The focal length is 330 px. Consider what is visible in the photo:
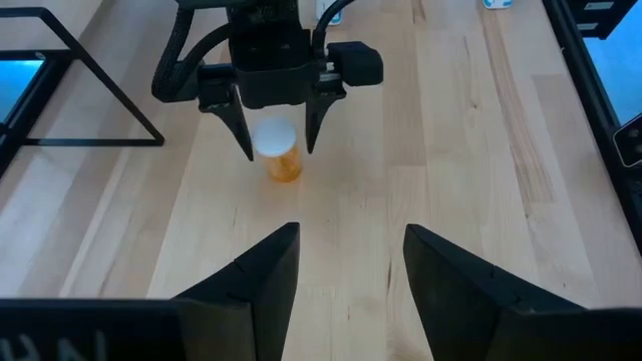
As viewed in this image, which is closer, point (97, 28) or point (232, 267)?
point (232, 267)

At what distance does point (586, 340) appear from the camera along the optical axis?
0.04 m

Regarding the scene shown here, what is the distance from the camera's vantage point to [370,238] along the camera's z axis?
0.33 meters

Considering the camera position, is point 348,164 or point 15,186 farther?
point 15,186

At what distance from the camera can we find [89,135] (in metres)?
0.43

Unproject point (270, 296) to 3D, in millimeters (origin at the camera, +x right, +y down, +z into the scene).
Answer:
(-12, 24, 70)

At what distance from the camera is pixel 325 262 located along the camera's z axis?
0.32m

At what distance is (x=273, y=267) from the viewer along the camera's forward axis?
2.88 inches

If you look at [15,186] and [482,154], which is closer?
[482,154]

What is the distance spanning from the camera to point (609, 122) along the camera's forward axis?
0.36 meters

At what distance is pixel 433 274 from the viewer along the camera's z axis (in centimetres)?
8.1

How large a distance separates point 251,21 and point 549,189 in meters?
0.33

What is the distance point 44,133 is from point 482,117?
57.2cm

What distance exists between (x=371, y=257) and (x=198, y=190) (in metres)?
0.21

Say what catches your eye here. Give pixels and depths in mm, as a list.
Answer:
- white-capped orange plastic bottle (279, 151): 312 mm

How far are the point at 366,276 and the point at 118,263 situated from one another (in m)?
0.26

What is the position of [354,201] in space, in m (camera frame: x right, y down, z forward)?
(0.033, 0.019, 0.351)

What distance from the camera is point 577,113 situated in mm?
379
